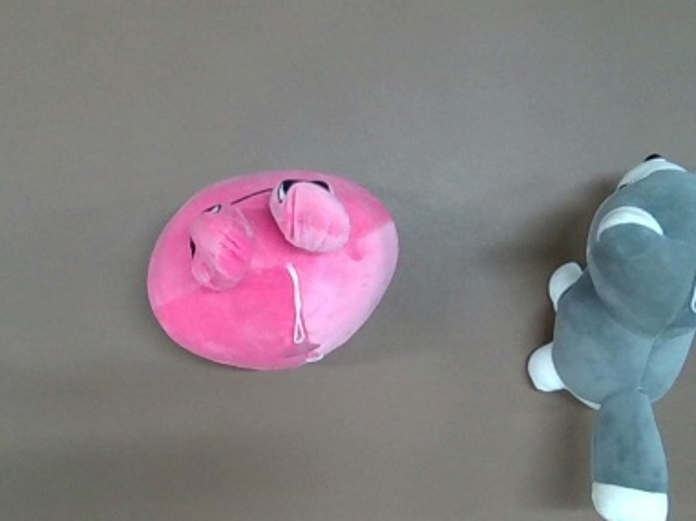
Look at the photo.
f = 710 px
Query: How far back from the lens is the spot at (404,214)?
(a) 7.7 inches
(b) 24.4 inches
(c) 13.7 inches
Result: b
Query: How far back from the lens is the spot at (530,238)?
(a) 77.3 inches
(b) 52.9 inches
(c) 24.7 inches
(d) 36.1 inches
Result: c
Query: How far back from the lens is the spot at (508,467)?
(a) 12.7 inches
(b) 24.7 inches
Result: b
